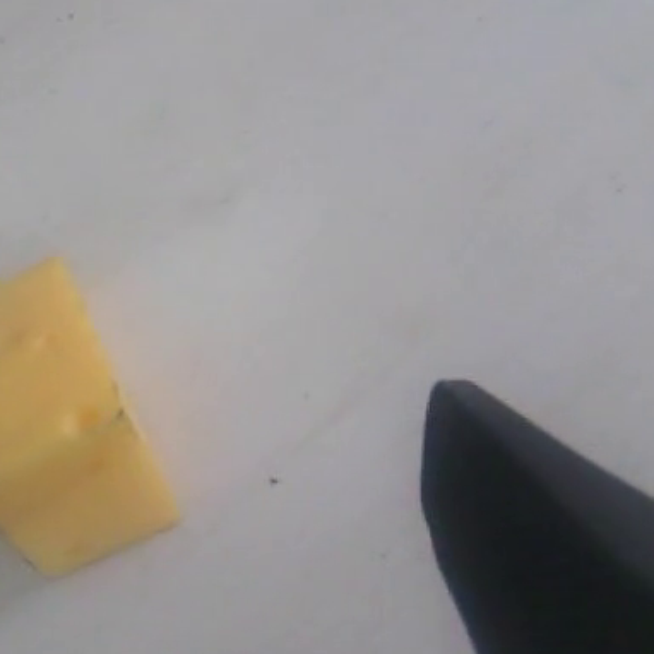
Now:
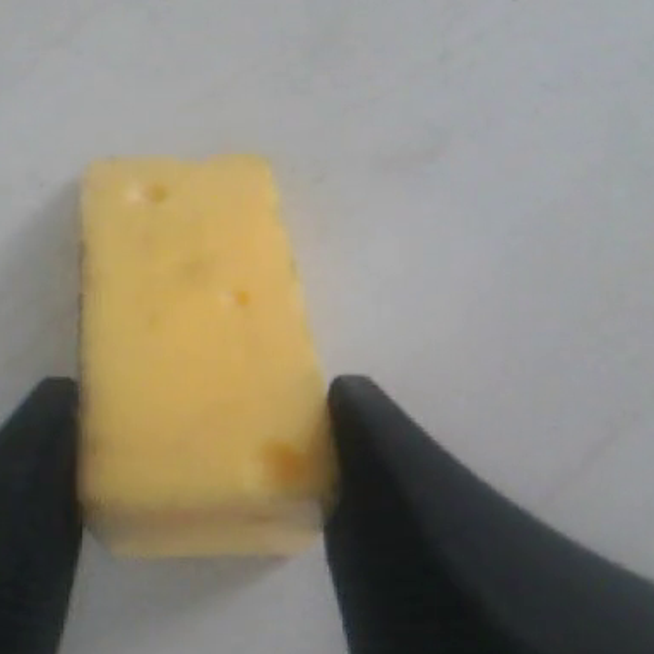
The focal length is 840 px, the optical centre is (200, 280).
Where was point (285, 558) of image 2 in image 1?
moved
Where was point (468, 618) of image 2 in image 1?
on the gripper
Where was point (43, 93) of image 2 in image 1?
out of view
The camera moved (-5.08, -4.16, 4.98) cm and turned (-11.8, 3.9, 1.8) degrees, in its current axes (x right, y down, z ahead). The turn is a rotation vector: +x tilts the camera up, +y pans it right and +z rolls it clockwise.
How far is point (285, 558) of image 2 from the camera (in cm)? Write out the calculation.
In image 1: it moved, so can't triangulate
Estimated depth ≈ 7.8 cm
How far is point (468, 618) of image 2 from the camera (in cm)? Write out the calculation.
In image 1: it moves with the camera, so can't triangulate
Estimated depth ≈ 6.8 cm
